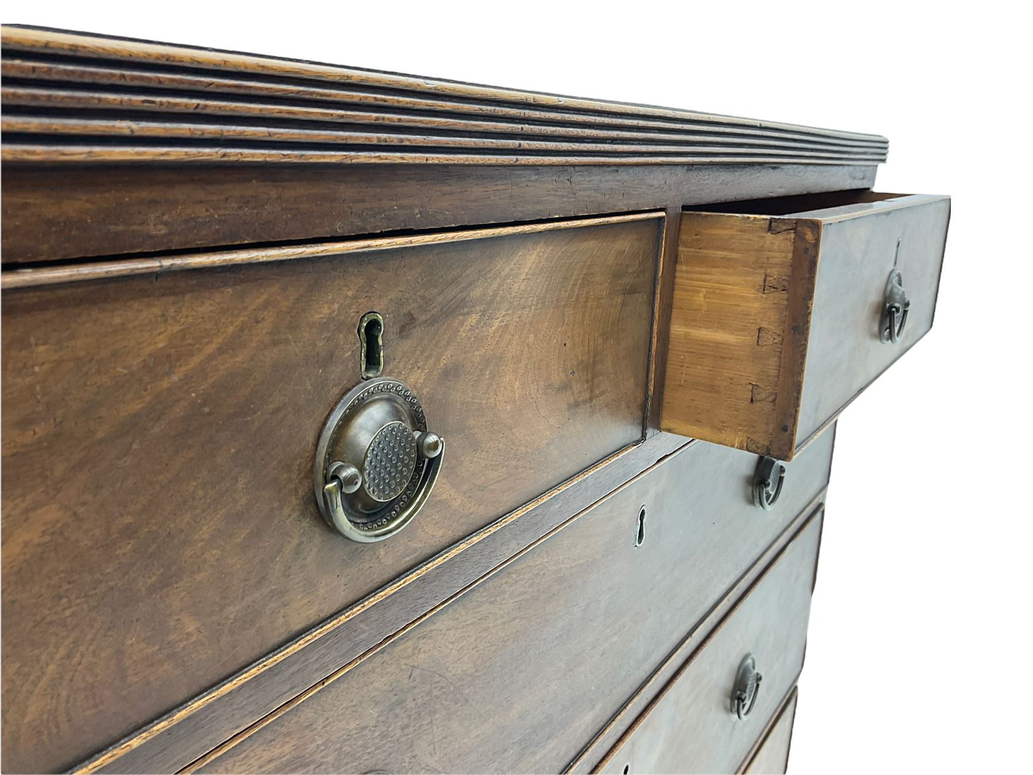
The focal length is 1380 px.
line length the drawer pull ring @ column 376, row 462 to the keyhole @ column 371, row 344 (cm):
5
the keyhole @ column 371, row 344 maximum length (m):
0.03
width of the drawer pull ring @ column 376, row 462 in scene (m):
0.07
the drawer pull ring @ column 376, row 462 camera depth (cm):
58
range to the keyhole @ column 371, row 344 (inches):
23
